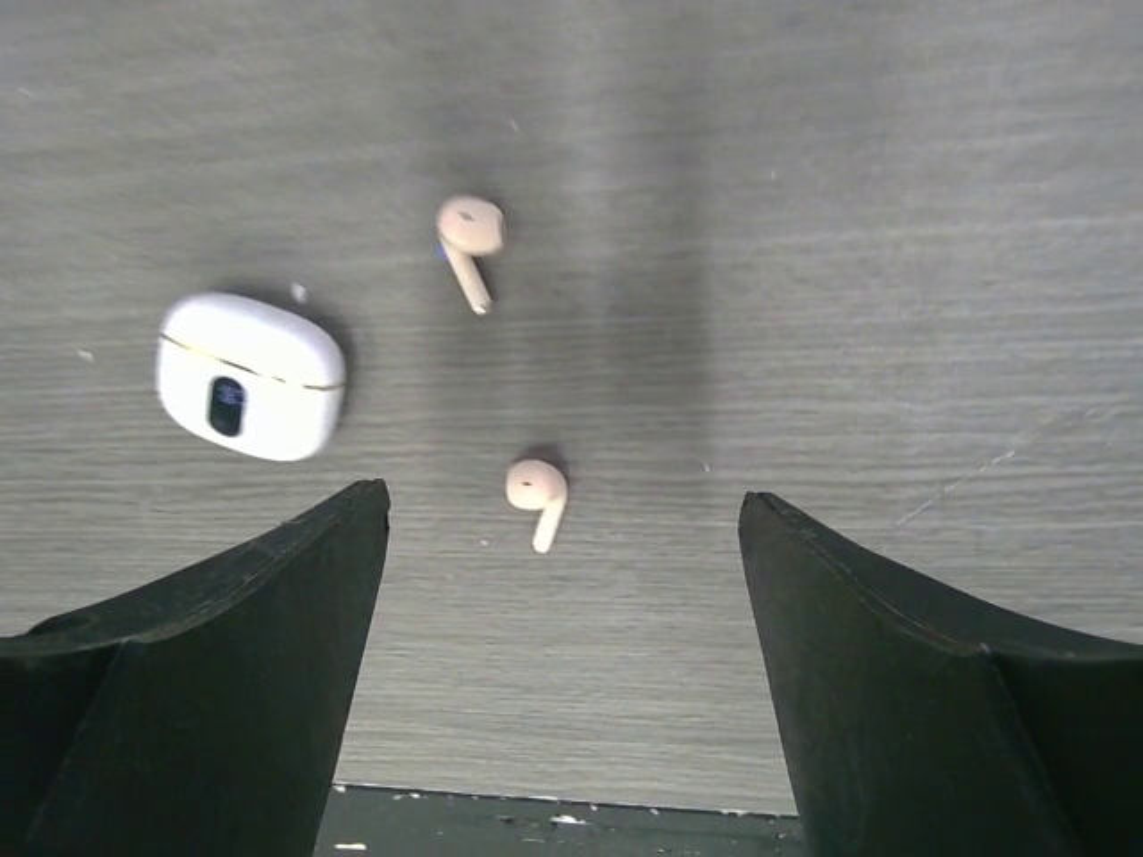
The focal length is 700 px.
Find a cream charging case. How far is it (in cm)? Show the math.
Pixel: (247, 374)
Edge pixels: (159, 347), (340, 407)
Apparent size = √((340 − 159)² + (407 − 347)²) = 191 px
True size ≈ 5.3 cm
Depth = focal length × true size / apparent size = 700 × 5.3 / 191 = 19.4 cm
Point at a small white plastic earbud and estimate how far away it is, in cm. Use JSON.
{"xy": [538, 486], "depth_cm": 20.8}
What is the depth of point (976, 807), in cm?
6.7
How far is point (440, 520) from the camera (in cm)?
22.8
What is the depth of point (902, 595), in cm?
8.8
